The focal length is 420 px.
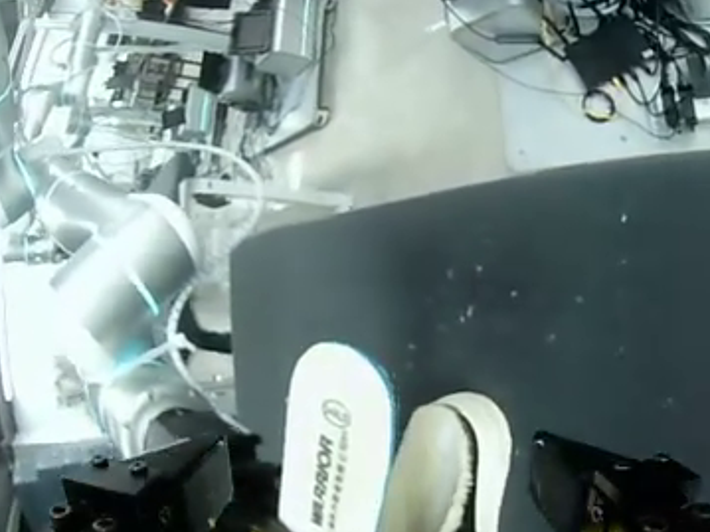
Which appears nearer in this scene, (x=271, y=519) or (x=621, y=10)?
(x=271, y=519)

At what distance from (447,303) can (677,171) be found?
21.5cm

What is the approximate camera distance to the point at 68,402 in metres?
3.48

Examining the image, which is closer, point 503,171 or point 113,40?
point 503,171

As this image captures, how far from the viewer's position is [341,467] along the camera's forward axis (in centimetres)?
17.1

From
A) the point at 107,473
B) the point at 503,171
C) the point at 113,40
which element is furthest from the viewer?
the point at 113,40

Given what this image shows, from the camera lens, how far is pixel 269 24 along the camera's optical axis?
5.607ft

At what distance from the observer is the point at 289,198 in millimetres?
1584

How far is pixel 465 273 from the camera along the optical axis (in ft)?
1.10

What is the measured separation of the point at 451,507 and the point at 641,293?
0.637 feet

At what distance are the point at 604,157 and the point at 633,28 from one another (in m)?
0.33

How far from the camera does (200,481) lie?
0.08 m

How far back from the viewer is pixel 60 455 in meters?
1.38

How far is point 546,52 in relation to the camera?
0.90m

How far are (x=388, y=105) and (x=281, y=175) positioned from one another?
845 millimetres

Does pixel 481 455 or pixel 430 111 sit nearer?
pixel 481 455

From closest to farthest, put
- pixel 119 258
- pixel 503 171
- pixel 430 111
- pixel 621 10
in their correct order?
pixel 119 258 → pixel 621 10 → pixel 503 171 → pixel 430 111

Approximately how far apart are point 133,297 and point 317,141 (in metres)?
1.69

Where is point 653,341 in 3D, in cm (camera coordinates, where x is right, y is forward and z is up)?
(18.5, 20.9, -4.4)

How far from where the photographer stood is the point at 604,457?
0.07 m

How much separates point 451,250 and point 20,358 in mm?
4699

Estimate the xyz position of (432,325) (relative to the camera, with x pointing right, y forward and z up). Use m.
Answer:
(0.068, 0.364, -0.052)

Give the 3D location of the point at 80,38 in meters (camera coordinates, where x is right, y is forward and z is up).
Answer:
(-1.153, 1.273, 0.968)
